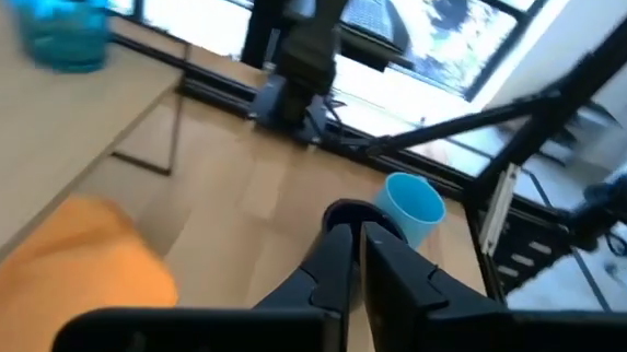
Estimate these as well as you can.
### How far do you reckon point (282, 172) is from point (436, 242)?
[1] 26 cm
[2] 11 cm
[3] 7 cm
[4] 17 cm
1

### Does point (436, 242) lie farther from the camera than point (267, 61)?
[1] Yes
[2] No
2

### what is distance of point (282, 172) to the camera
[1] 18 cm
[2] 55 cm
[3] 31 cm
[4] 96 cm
2

